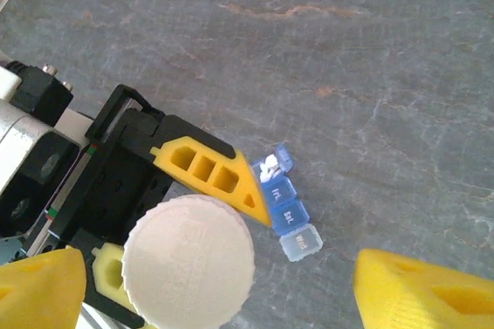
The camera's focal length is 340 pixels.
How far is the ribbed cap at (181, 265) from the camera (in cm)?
10.3
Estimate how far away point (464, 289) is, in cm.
7.0
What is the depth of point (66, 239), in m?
0.159
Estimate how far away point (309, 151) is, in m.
0.395
